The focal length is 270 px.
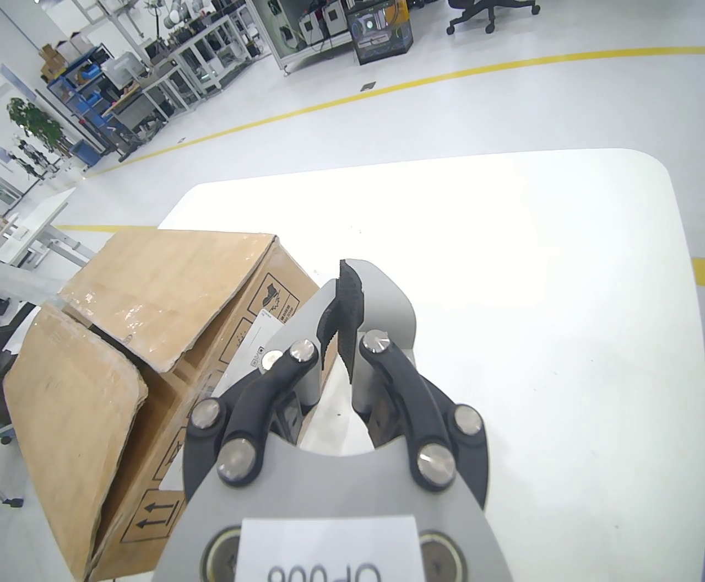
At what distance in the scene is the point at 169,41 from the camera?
11.806ft

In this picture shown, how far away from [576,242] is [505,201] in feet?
0.311

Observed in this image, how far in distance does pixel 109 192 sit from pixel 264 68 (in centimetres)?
277.4

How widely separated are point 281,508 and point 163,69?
18.518 ft

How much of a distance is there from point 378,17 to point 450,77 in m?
0.998

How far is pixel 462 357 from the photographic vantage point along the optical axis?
25.6 cm

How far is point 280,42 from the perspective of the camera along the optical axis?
283.9cm

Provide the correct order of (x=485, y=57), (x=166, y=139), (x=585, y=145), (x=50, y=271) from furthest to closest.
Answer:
(x=166, y=139), (x=50, y=271), (x=485, y=57), (x=585, y=145)

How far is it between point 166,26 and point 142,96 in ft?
3.644

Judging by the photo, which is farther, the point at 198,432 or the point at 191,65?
the point at 191,65

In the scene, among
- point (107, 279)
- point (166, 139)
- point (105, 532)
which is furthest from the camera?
point (166, 139)

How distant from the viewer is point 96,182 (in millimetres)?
4124

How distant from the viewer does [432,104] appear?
1.617m

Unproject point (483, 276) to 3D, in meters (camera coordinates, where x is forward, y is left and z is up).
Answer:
(0.289, -0.156, 0.004)

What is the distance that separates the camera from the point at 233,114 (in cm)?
305.1

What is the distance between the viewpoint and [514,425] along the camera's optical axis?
211mm

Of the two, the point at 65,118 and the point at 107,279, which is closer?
the point at 107,279

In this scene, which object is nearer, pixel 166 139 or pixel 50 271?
pixel 50 271

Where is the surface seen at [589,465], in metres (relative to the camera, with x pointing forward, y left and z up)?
(0.178, -0.186, -0.139)

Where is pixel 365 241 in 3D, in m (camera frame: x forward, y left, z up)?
(0.387, -0.033, 0.057)

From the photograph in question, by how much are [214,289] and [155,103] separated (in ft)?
18.196

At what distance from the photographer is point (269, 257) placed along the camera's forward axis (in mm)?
201

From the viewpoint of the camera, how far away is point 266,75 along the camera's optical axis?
134.68 inches
